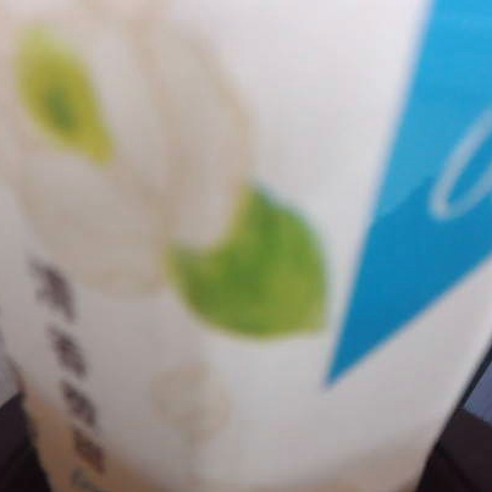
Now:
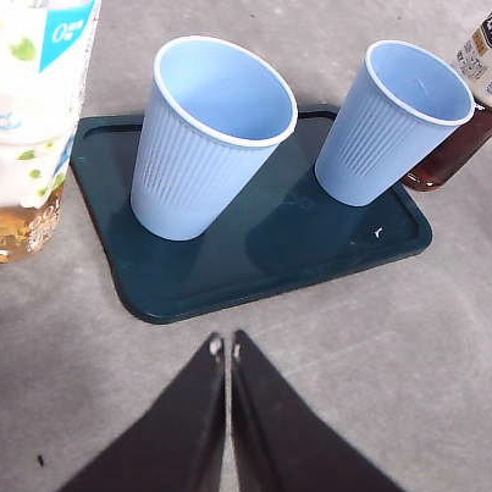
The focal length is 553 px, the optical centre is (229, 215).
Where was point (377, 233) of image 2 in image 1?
out of view
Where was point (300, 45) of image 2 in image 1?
out of view
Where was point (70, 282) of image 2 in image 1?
out of view
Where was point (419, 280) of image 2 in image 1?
out of view
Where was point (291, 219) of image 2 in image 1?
out of view
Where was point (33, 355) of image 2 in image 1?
out of view
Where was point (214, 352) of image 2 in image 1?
on the gripper
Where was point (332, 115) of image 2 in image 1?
out of view
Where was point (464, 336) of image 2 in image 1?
out of view
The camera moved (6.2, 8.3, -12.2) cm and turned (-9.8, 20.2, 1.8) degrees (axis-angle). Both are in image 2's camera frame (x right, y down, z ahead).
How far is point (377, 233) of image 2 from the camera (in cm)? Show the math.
Same point in image 1: out of view, so can't triangulate
Depth by eye ≈ 44.1 cm
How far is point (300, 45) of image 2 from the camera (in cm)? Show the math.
Same point in image 1: out of view, so can't triangulate
Depth by eye ≈ 57.7 cm
